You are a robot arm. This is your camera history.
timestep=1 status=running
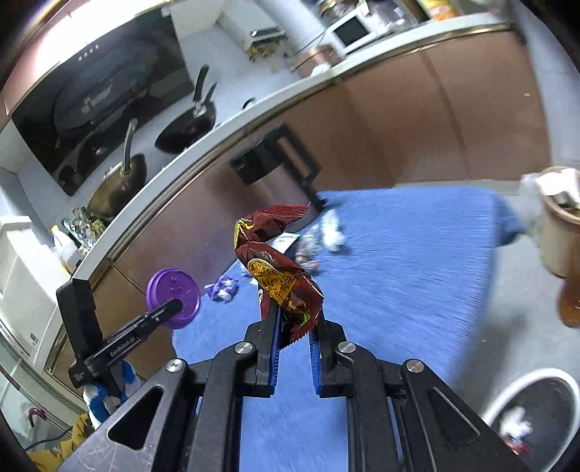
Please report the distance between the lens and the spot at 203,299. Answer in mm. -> about 596 mm
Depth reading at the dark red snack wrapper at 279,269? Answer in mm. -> about 105 mm
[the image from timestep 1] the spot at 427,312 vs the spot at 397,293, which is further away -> the spot at 397,293
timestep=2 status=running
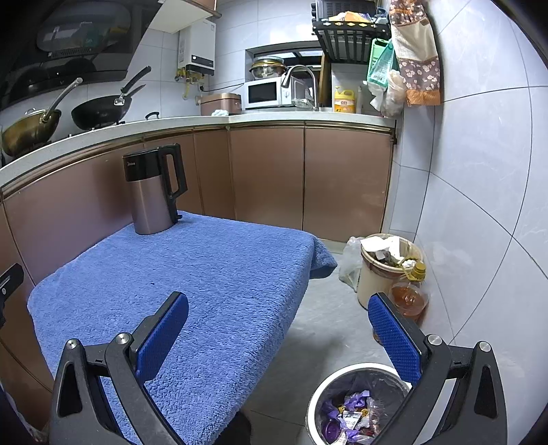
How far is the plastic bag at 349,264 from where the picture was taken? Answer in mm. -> about 972 mm
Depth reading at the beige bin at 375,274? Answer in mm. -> about 744 mm
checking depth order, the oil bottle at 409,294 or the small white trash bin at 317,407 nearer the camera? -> the small white trash bin
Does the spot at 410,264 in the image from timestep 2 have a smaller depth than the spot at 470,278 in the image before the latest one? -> nope
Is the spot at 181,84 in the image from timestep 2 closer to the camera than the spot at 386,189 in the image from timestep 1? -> nope
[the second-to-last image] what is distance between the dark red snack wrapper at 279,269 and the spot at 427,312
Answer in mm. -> about 206 mm
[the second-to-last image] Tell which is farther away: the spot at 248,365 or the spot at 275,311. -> the spot at 275,311
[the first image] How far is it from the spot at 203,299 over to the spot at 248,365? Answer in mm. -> about 587 mm
